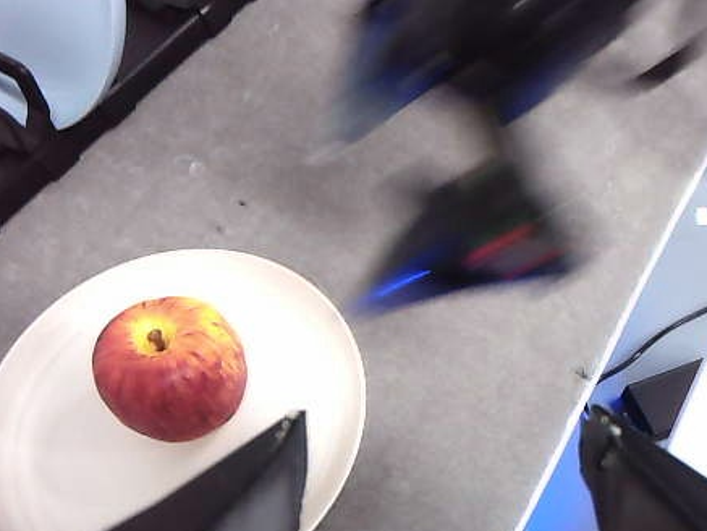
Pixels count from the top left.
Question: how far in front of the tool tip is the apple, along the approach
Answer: 19.7 cm.

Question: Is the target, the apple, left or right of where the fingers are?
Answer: Left.

